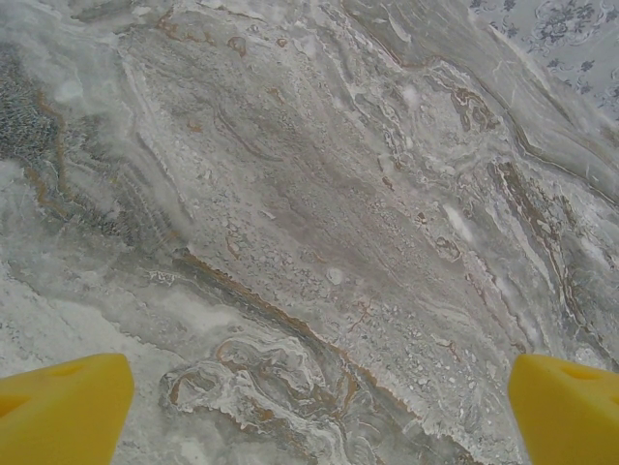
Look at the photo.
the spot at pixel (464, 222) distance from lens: 11.2 in.
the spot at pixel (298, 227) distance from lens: 9.0 in.
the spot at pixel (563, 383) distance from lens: 2.9 in.
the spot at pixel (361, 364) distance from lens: 8.5 in.
